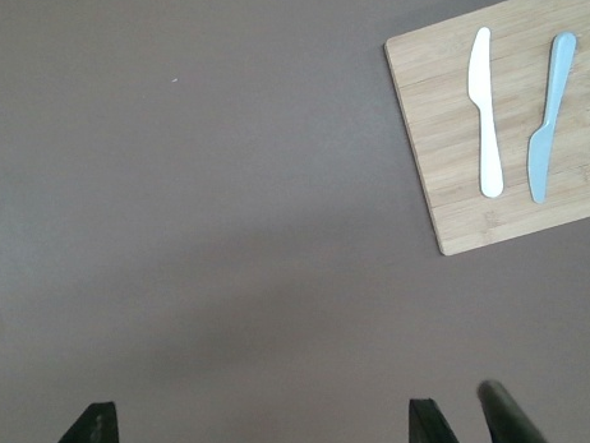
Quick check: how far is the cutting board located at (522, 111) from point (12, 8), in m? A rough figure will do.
0.57m.
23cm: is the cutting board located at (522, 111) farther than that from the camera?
Yes.
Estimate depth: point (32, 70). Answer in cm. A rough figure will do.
56cm.
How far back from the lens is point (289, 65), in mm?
539mm.
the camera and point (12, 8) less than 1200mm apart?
Yes.
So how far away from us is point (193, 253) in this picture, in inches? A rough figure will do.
22in.
